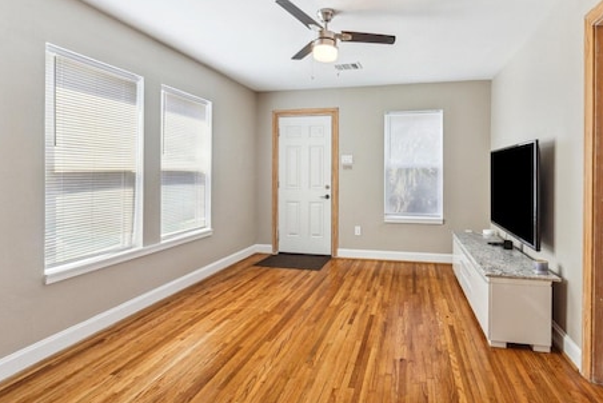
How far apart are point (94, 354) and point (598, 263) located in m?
3.30

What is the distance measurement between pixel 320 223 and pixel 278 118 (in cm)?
175

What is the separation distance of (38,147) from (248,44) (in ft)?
6.17

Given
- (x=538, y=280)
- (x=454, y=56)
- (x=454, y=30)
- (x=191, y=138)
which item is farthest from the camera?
(x=191, y=138)

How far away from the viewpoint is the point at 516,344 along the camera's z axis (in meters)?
2.27

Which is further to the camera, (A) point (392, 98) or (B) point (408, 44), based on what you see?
(A) point (392, 98)

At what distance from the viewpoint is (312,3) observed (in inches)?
92.0

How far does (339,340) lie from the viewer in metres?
2.49

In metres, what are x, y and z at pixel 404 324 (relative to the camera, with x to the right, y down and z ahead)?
(0.87, 1.01, 2.68)

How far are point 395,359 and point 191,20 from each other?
3.06 m

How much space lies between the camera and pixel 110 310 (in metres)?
2.96

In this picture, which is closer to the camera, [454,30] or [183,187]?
[454,30]

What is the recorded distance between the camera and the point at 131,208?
10.4ft

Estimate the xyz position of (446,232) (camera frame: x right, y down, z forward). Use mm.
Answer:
(2017, 424, 4311)

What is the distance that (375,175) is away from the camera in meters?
4.60

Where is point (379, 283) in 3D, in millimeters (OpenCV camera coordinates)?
(913, 920, 3701)

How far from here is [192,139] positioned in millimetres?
3904

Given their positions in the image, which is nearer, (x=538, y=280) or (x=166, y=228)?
(x=538, y=280)

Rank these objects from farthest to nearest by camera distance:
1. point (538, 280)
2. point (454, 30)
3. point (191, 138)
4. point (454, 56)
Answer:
1. point (191, 138)
2. point (454, 56)
3. point (454, 30)
4. point (538, 280)

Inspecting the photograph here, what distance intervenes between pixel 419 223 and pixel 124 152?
3.54 m

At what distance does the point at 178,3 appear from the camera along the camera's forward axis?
249 centimetres

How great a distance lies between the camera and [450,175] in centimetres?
425

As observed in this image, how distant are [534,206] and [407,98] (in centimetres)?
263
